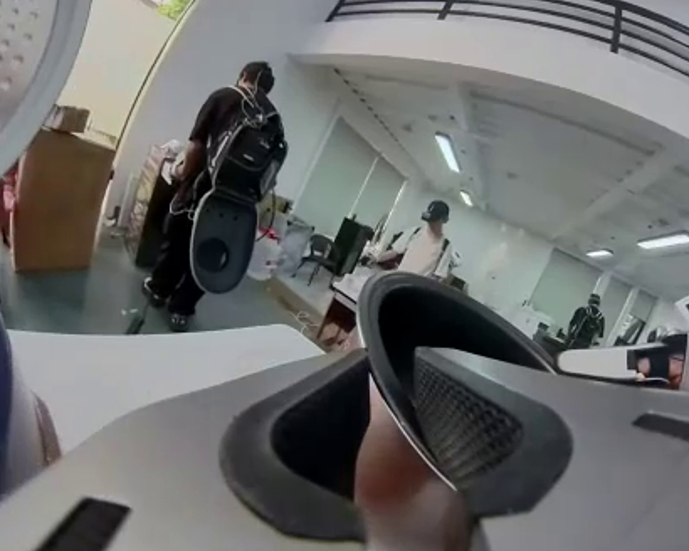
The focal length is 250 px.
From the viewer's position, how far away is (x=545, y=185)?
279.2cm

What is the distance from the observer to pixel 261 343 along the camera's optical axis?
1.853 feet

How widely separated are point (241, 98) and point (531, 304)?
5789 mm

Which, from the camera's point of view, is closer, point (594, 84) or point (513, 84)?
point (594, 84)

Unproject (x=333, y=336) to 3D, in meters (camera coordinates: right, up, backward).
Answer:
(-0.104, -0.558, -2.347)

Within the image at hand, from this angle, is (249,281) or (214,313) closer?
(214,313)

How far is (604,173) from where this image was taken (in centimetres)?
169.0

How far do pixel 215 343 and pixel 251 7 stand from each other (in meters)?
3.09

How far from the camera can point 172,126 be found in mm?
1999

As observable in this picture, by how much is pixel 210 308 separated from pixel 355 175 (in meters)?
3.53

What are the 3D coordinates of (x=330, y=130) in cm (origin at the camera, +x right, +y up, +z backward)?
(-27.2, 213.0, -337.5)

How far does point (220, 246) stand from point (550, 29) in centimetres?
277.7

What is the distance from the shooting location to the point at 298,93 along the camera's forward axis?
105.21 inches

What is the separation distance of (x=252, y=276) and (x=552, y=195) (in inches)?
168.70

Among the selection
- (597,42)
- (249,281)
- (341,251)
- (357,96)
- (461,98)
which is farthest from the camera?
(341,251)

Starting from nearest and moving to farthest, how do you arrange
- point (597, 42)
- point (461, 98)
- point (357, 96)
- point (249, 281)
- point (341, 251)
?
1. point (597, 42)
2. point (461, 98)
3. point (249, 281)
4. point (357, 96)
5. point (341, 251)

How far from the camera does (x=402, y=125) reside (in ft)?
11.53

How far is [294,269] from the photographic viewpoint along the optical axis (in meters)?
3.75

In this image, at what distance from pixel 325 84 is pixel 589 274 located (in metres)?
5.98

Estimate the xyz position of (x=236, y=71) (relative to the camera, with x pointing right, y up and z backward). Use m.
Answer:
(-1.222, 2.021, -2.049)

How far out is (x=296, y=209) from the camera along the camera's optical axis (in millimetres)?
3834

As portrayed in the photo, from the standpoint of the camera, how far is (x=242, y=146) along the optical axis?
3.371ft

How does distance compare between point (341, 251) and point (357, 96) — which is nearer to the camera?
point (357, 96)
